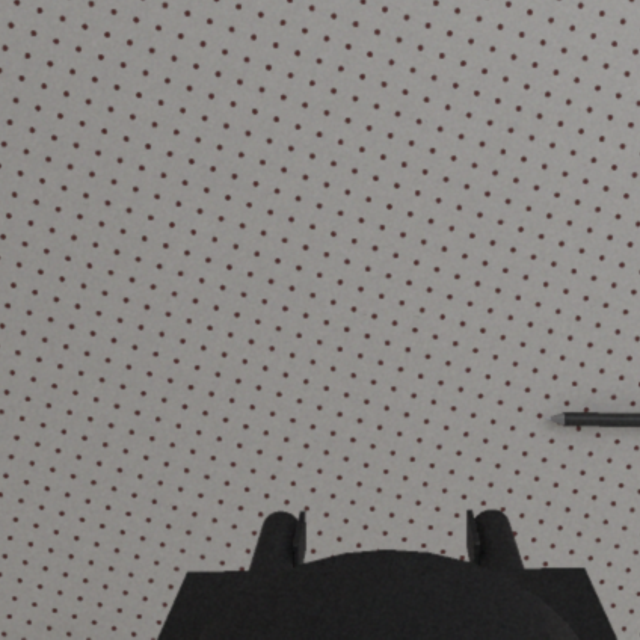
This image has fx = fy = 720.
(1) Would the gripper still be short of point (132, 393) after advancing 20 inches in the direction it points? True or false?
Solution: False
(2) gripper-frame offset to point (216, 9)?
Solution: In gripper coordinates, the offset from the fingertips to point (216, 9) is 3.4 inches to the left, 6.2 inches up and 9.1 inches forward.
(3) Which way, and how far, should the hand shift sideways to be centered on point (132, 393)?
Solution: Centering the tool tip on point (132, 393) calls for a sideways translation of 5.6 inches to the left.
